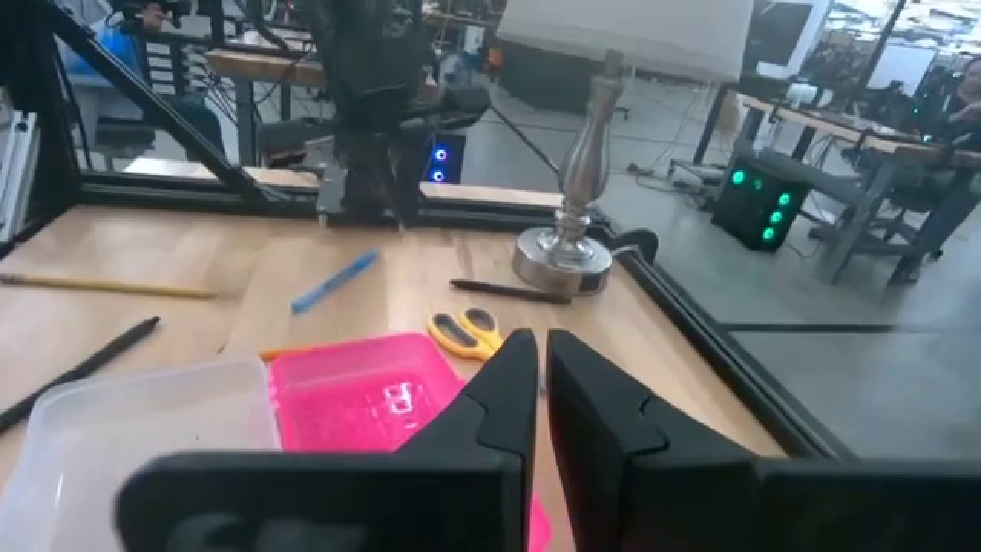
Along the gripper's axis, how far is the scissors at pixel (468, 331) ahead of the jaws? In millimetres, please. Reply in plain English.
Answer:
Along the tool axis, the scissors at pixel (468, 331) sit beyond the tool tip by 350 mm.
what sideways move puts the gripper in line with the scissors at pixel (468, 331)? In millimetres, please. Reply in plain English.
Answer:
To line the gripper up with the scissors at pixel (468, 331), it needs to move 33 mm to the left.
